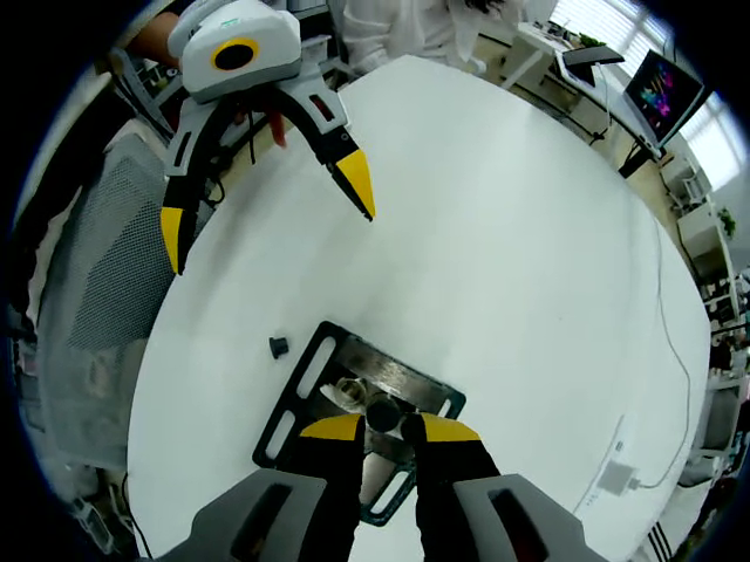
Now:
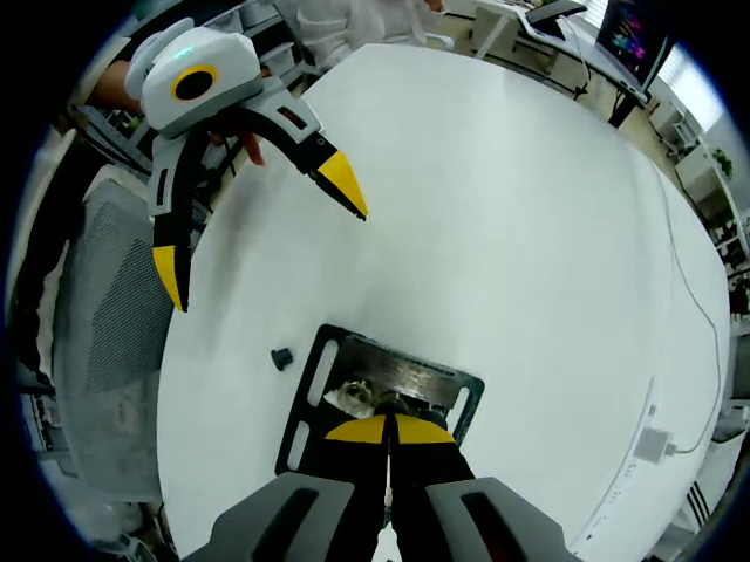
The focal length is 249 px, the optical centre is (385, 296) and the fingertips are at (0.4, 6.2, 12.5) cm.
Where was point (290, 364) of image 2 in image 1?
[285, 353]
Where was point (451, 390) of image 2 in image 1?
[439, 399]
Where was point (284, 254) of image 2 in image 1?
[289, 246]
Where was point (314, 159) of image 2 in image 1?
[334, 153]
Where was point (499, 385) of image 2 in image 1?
[480, 400]
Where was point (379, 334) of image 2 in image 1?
[375, 337]
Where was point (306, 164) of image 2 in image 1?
[326, 156]
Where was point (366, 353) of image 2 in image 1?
[365, 353]
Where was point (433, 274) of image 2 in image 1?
[432, 287]
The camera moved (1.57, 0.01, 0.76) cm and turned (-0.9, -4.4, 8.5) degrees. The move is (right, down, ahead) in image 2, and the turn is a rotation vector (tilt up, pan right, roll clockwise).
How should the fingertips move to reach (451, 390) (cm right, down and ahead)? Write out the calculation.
Match in image 1: (439, 399)
Lens distortion: small
Without the rotation = (439, 399) rotated by (0.9, 4.4, -8.5) degrees = (474, 386)
Parallax in x = 474 − 451 = 23 px
Pixels from centre = 474 − 385 = 89 px
Depth = (focal length × move right − pixels from centre × move ahead) ÷ parallax = (249 × 1.57 − 89 × 0.76) ÷ 23 = (390.93 − 67.64) ÷ 23 = 323.29 ÷ 23 = 14.1 cm
Right of the camera ≈ 4.0 cm
Down from the camera ≈ 5.7 cm
Offset = (right, down, depth) − fingertips = (4.0, 5.7, 14.1) − (0.4, 6.2, 12.5) = (3.6, -0.5, 1.6) cm
Between the fingers? maybe
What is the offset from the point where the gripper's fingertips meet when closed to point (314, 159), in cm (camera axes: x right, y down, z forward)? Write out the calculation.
Match in image 1: (334, 153)
Lens distortion: too large to triangulate
Estimated depth ≈ 13.5 cm
Right of the camera ≈ -4.5 cm
Down from the camera ≈ -8.6 cm
Offset = (right, down, depth) − fingertips = (-4.5, -8.6, 13.5) − (0.4, 6.2, 12.5) = (-4.9, -14.8, 1.0) cm
Between the fingers? no
